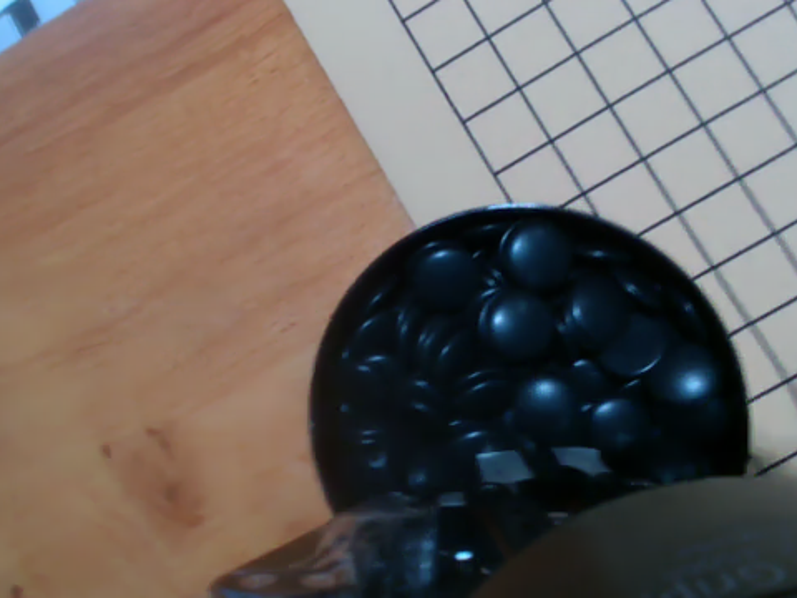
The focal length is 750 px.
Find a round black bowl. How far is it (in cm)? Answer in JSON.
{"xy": [525, 341], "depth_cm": 22.4}
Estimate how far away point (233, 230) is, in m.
0.29
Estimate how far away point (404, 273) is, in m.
0.23
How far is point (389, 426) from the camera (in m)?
0.23
